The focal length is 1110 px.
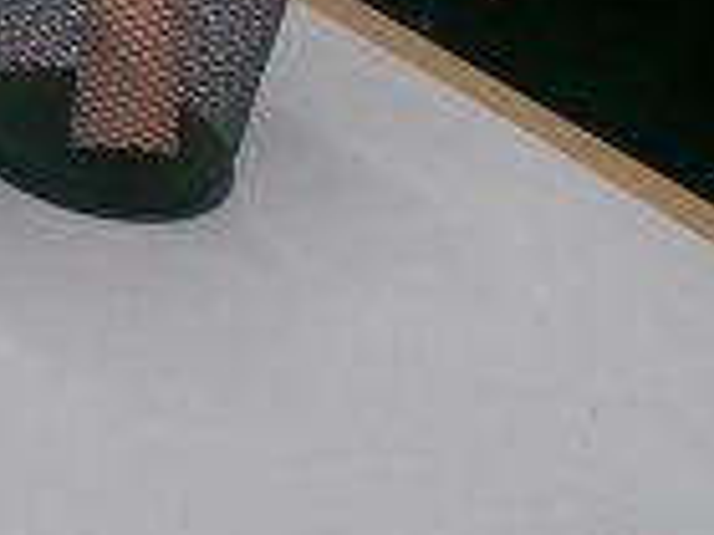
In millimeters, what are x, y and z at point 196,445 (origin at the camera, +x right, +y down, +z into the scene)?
(-36, 40, 243)

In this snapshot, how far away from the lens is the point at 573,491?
10.88 inches

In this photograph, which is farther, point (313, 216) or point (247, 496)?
point (313, 216)

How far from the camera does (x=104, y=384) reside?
250mm

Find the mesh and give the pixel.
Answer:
(124, 22)

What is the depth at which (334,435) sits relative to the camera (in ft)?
0.86

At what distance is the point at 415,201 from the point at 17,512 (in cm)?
20.7

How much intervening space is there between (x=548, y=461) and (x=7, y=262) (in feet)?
0.48

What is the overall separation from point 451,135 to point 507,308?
125 millimetres

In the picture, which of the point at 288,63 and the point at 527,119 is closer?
the point at 288,63

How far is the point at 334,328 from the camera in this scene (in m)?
0.30

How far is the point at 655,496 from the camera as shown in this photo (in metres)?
0.29

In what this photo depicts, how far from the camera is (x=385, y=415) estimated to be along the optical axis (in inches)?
10.87

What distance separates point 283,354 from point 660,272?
17.7 cm

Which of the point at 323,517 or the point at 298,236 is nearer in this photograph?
the point at 323,517

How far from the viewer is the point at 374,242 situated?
1.152 feet

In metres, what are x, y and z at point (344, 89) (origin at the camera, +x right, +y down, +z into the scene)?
(-0.005, -0.071, 0.450)

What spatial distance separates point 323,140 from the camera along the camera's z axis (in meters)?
0.40
